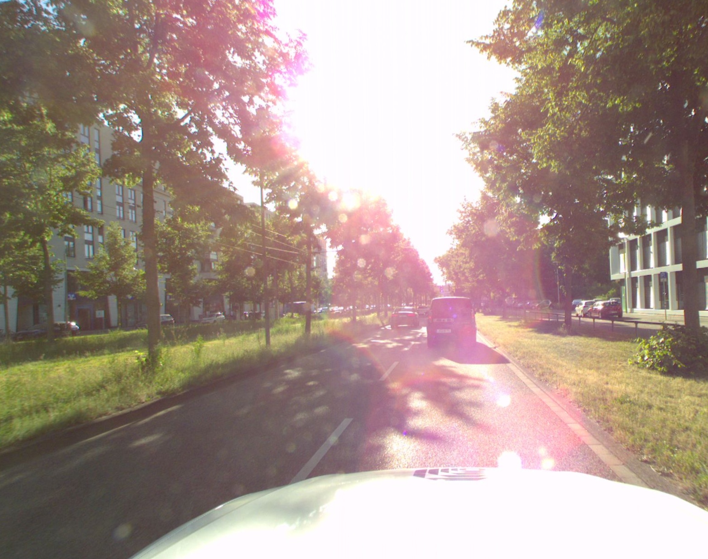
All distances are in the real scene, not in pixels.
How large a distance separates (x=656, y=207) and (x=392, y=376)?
6.97 m

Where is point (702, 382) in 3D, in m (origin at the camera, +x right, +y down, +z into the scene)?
(5.71, 1.66, 6.21)

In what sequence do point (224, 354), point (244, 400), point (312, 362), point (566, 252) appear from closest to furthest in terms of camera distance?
1. point (244, 400)
2. point (312, 362)
3. point (224, 354)
4. point (566, 252)

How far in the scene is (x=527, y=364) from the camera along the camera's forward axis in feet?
31.1

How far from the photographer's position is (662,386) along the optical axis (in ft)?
20.4

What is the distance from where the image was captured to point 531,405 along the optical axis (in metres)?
5.96

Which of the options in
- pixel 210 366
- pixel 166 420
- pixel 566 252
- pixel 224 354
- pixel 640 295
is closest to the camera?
pixel 166 420

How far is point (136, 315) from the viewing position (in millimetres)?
67211

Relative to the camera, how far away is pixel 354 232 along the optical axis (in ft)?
88.2

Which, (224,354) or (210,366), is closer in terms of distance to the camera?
(210,366)

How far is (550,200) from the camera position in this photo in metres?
15.4

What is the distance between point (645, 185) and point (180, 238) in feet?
96.8

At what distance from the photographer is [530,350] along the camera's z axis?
12.0 metres

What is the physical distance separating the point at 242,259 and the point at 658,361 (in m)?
35.4

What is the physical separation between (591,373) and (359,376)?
4674 mm

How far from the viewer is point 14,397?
7611mm

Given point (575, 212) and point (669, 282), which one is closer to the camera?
point (575, 212)

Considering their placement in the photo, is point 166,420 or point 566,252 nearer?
point 166,420

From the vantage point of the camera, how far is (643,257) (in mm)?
34626

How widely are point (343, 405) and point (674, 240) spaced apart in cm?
3354

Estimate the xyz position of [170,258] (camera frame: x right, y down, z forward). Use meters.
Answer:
(-10.74, -1.18, 30.07)

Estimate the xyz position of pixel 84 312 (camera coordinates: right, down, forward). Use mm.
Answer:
(-30303, 4003, 58968)

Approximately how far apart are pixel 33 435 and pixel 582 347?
11.6m
